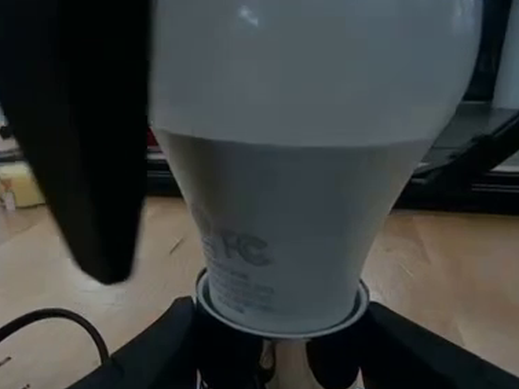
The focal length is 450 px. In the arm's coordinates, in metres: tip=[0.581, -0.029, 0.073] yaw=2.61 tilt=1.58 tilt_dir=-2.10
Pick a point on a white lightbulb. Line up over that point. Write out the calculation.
White lightbulb: pixel (304, 173)
Going straight down, the gripper lands: below the image
Error right in the image ≈ -0.001 m
Error up in the image ≈ -0.033 m, ignoring height (the point only appears above the landing spot because of the viewpoint)
Image right, in the arm's axes = (cos(yaw), sin(yaw)) = (cos(2.61), sin(2.61)) = (-0.862, 0.507)
Image up, in the arm's axes = (-sin(yaw), cos(yaw)) = (-0.507, -0.862)
Move = error right · image right + error up · image up = -0.001 · (-0.862, 0.507) + (-0.033) · (-0.507, -0.862) = (0.018, 0.028) m
Goal = tip + move = (0.581, -0.029) + (0.018, 0.028) = (0.599, -0.001) m
Distance to move = √(0.018² + 0.028²) = 0.033 m
Lined up to begin with (within 0.02 m)? 0.033 ≥ 0.02, so no
